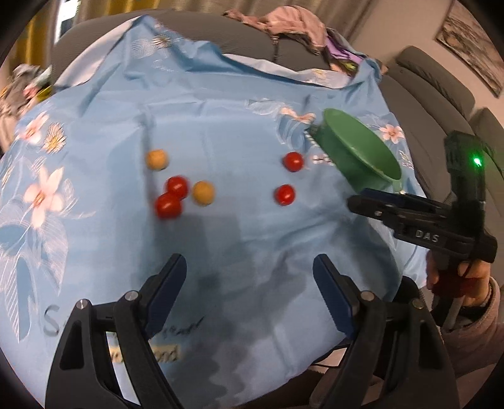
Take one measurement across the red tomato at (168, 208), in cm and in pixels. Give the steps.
Actual size ≈ 2.6 cm
Opposite edges: (168, 192), (169, 218)
Size in the image = √((169 - 168)² + (218 - 192)²) = 26 px
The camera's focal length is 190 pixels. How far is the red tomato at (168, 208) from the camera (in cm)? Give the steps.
Depth = focal length × actual size / size in the image = 190 × 2.6 / 26 = 19.0 cm
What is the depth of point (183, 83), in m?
0.329
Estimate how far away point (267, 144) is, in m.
0.322
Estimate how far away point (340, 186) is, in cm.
27.4
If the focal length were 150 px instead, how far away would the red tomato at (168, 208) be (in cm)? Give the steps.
Depth = focal length × actual size / size in the image = 150 × 2.6 / 26 = 15.0 cm
